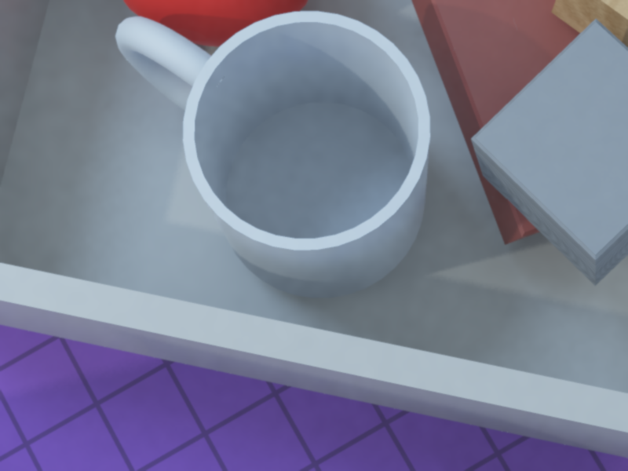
<question>Find how much deeper the mug at (299, 144) is than the spot at pixel (287, 341) in this image. (in cm) Digits only.</question>
<answer>8.1</answer>
<question>Find how much deeper the spot at pixel (353, 220) is than the spot at pixel (448, 394) in this image. (in cm) Digits only.</question>
<answer>8.0</answer>
<question>camera to the block at (568, 151) distance pls
(in cm) Digits only.</question>
<answer>37.4</answer>
